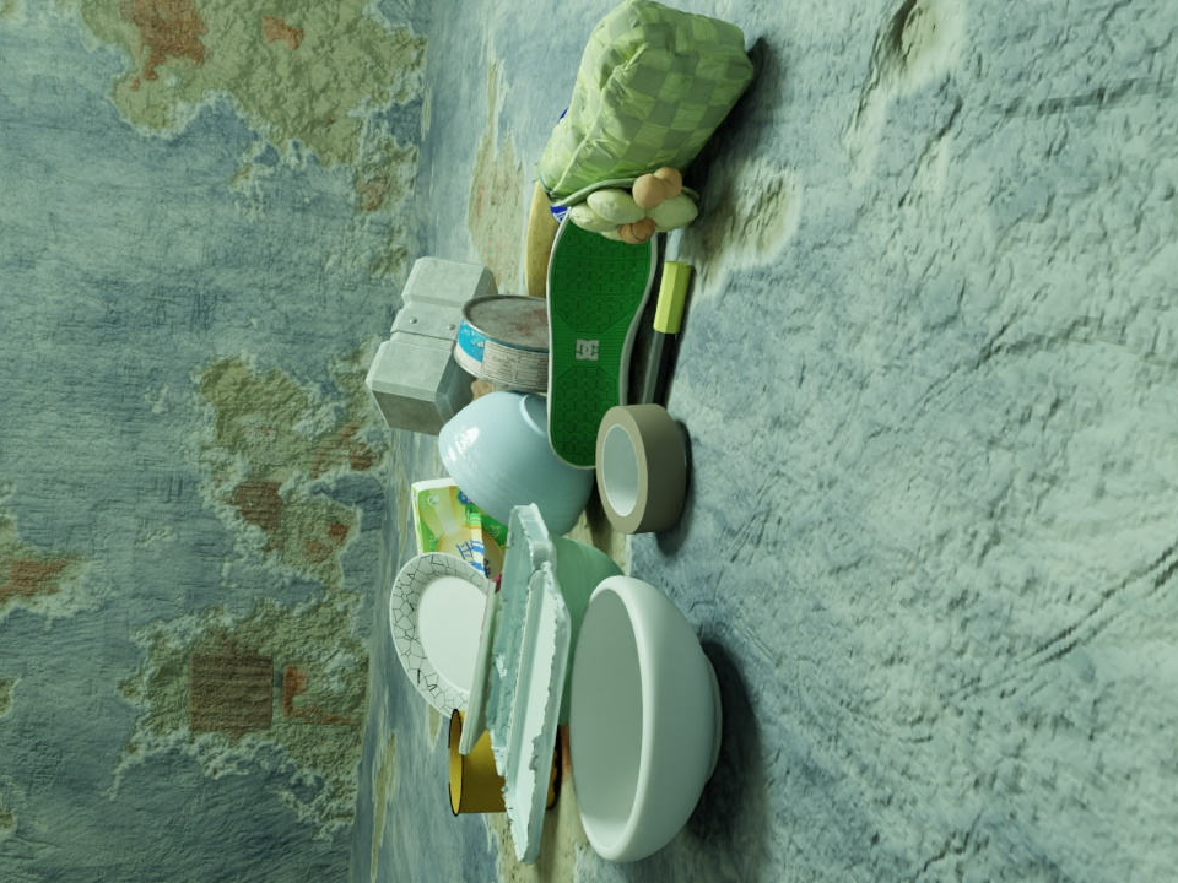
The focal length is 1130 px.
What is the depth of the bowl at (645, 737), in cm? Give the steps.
Edges: (629, 576), (629, 861)
Physical size: about 18.3 cm
Size in the image = 861 - 576 = 285 px
Depth = focal length * physical size / size in the image = 1130 * 18.3 / 285 = 72.6 cm
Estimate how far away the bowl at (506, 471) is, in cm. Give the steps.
Edges: (477, 398), (565, 534)
Physical size: about 14.4 cm
Size in the image = sqrt((565 - 477)^2 + (534 - 398)^2) = 162 px
Depth = focal length * physical size / size in the image = 1130 * 14.4 / 162 = 100.4 cm
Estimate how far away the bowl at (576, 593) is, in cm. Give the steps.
Edges: (557, 535), (565, 725)
Physical size: about 14.9 cm
Size in the image = sqrt((565 - 557)^2 + (725 - 535)^2) = 190 px
Depth = focal length * physical size / size in the image = 1130 * 14.9 / 190 = 88.6 cm
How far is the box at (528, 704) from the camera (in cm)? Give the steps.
Edges: (548, 531), (514, 846)
Physical size: about 23.1 cm
Size in the image = sqrt((548 - 514)^2 + (846 - 531)^2) = 317 px
Depth = focal length * physical size / size in the image = 1130 * 23.1 / 317 = 82.3 cm
